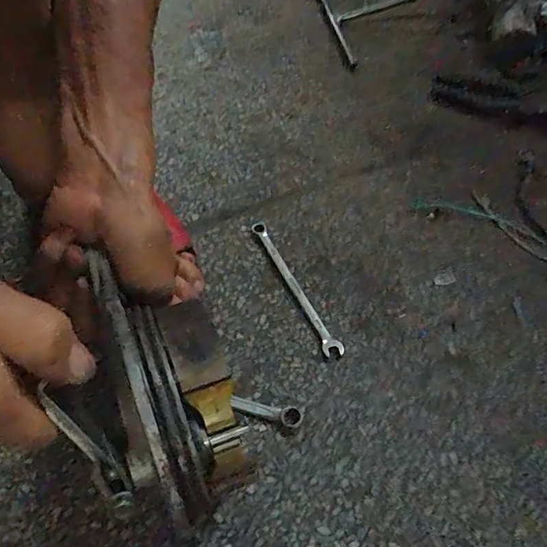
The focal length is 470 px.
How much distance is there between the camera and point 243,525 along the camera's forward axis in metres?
0.283

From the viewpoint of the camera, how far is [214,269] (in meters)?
0.394

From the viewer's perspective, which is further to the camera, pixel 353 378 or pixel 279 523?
pixel 353 378

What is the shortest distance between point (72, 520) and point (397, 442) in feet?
0.715

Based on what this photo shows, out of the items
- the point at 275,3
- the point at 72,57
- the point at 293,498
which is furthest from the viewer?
the point at 275,3

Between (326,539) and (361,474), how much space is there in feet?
0.157

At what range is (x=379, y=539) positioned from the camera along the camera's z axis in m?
0.284

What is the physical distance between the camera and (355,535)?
11.18 inches

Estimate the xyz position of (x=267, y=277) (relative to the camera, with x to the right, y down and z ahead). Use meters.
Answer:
(-0.005, 0.004, 0.392)

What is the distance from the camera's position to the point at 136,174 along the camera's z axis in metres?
0.262

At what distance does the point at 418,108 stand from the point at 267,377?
0.368 m

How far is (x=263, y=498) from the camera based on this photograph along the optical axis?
29.2cm

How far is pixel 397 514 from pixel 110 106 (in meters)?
0.301

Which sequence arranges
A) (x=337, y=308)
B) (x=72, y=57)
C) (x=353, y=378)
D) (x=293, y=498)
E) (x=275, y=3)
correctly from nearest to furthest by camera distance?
(x=72, y=57), (x=293, y=498), (x=353, y=378), (x=337, y=308), (x=275, y=3)

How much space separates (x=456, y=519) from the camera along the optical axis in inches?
11.69

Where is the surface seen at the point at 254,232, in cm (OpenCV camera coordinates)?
(-1.7, -3.5, 41.8)

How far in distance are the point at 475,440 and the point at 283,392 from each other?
0.139 m

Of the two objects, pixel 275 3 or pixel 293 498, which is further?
pixel 275 3

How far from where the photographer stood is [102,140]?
0.853 ft

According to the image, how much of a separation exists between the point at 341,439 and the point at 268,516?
0.072m

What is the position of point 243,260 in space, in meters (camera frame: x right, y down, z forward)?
(-0.025, -0.010, 0.401)

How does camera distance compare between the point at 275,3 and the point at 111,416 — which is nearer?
the point at 111,416

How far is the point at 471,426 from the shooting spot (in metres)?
0.334
